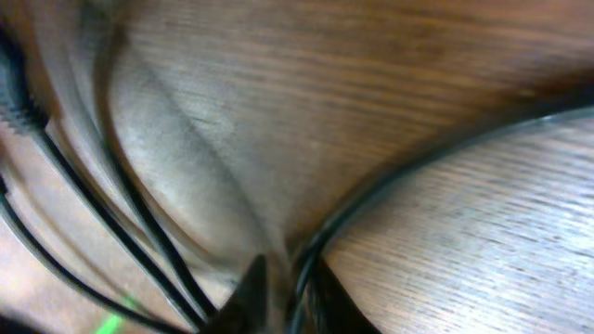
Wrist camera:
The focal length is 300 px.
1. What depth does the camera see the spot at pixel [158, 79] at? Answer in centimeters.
~8 centimeters
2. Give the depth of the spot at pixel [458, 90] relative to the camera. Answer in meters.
~0.06 meters
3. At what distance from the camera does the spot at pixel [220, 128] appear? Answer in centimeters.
~8 centimeters
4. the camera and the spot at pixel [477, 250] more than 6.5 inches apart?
no
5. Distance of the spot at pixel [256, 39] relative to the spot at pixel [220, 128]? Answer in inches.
~1 inch
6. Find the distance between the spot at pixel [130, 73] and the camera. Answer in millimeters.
~87 millimeters
